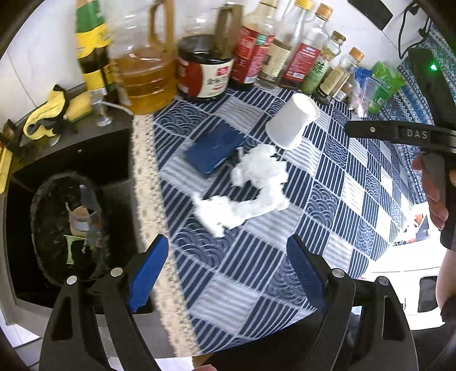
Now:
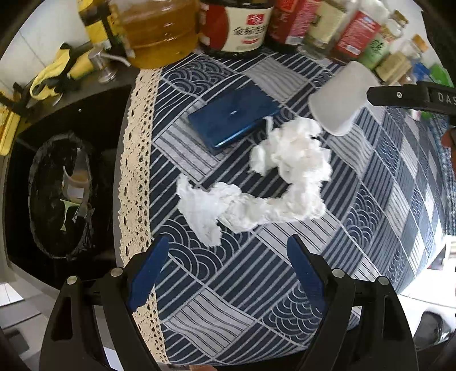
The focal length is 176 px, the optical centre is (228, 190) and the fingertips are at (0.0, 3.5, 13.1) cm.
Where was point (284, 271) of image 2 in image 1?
[270, 251]
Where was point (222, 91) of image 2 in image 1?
[204, 131]
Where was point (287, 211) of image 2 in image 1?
[262, 207]
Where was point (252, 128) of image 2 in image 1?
[229, 156]
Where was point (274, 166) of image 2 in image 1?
[248, 179]
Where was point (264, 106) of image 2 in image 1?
[234, 139]
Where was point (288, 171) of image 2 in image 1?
[258, 181]
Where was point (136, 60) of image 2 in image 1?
[131, 107]
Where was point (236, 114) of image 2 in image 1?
[217, 148]
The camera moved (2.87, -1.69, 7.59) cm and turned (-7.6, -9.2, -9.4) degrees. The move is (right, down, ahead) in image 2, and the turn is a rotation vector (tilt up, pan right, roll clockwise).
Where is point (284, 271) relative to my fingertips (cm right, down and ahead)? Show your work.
Match in image 1: (270, 251)
Lens distortion: too large to triangulate
Estimated depth ~ 16.6 cm
Right of the camera ~ 5.9 cm
Down from the camera ~ 8.5 cm
Offset = (right, down, depth) - fingertips = (5.9, 8.5, 16.6) - (0.0, 3.5, 13.1) = (5.9, 5.0, 3.5) cm
Between the fingers? no
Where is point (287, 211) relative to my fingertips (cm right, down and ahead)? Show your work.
Match in image 1: (262, 207)
Lens distortion: too large to triangulate
Estimated depth ~ 13.9 cm
Right of the camera ~ 4.9 cm
Down from the camera ~ 1.7 cm
Offset = (right, down, depth) - fingertips = (4.9, 1.7, 13.9) - (0.0, 3.5, 13.1) = (4.9, -1.8, 0.8) cm
Between the fingers? maybe
